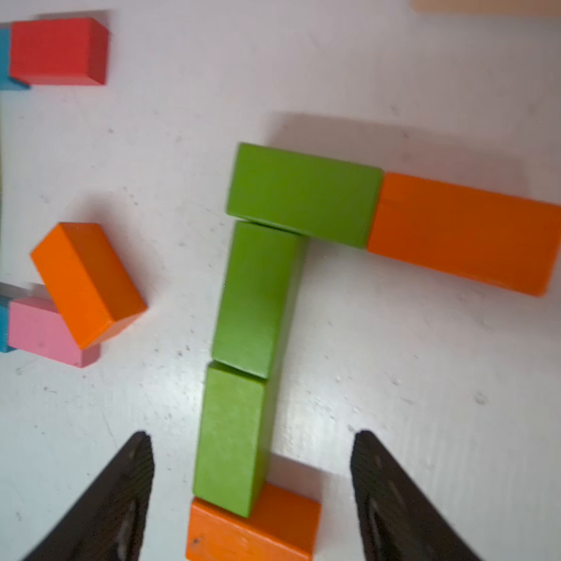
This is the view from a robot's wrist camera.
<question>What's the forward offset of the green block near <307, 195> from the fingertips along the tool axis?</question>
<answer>Around 7.2 cm forward.</answer>
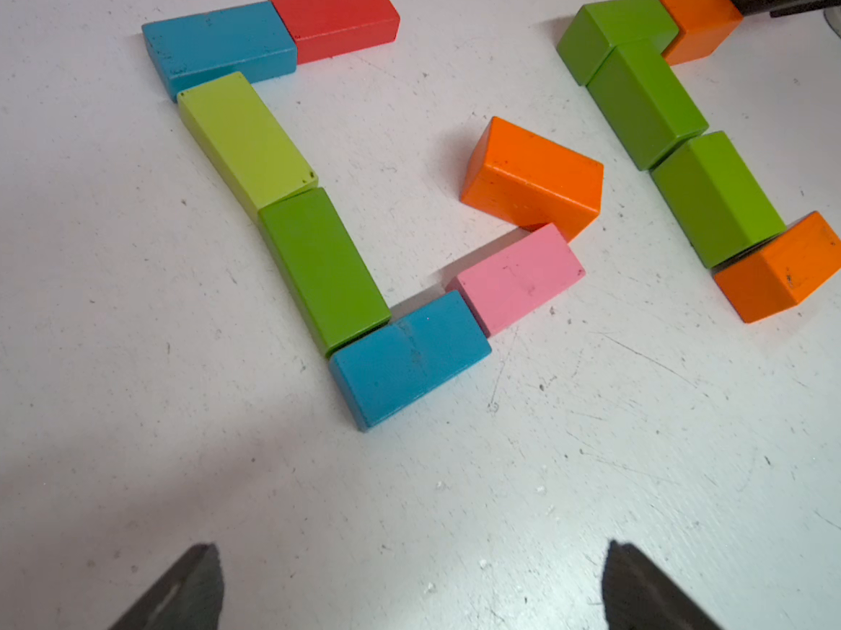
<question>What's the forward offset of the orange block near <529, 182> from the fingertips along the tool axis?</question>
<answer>Around 15.3 cm forward.</answer>
